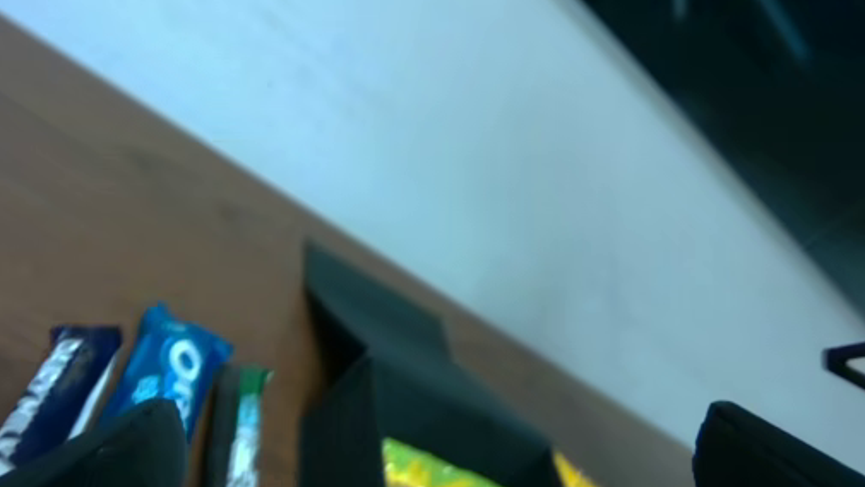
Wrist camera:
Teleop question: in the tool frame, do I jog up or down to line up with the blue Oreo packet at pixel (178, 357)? down
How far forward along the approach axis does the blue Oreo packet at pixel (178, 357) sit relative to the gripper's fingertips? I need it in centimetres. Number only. 18.0
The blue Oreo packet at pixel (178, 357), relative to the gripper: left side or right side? left
